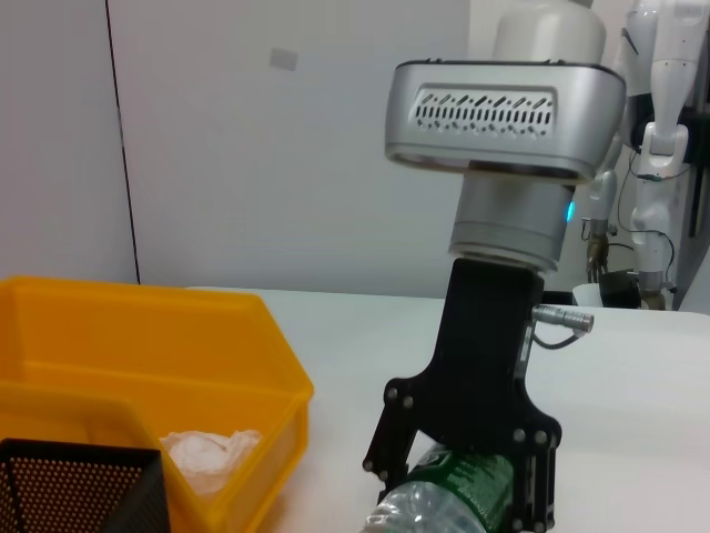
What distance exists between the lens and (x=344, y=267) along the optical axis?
821 mm

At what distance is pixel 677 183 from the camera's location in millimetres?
1761

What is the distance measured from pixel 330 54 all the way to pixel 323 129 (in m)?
0.08

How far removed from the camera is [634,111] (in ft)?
6.31

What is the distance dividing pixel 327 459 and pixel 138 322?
155 millimetres

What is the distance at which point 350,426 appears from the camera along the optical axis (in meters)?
0.49

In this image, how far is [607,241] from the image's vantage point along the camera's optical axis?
2.30 metres

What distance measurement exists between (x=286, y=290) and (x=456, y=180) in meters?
0.25

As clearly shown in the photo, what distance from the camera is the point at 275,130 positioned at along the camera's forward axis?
781 millimetres

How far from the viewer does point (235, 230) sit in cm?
82.4

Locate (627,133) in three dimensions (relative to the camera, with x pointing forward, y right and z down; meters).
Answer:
(1.996, 0.820, -0.397)

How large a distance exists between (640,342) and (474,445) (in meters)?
0.38

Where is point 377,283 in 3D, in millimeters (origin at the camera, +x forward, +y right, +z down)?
(822, 37, 18)

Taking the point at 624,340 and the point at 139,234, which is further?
the point at 139,234

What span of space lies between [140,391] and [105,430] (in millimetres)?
154

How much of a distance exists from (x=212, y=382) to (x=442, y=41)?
47.2cm

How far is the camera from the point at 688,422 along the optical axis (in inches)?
19.40

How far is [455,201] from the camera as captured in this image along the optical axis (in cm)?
78.1

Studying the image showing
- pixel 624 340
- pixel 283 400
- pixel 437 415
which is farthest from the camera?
pixel 624 340

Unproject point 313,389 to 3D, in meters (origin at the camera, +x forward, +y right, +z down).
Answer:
(0.418, -0.021, 0.074)

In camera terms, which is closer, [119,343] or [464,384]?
[464,384]

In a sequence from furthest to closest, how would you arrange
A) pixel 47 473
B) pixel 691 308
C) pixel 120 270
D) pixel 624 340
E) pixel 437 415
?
pixel 691 308 > pixel 120 270 > pixel 624 340 > pixel 437 415 > pixel 47 473

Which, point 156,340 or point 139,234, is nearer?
point 156,340
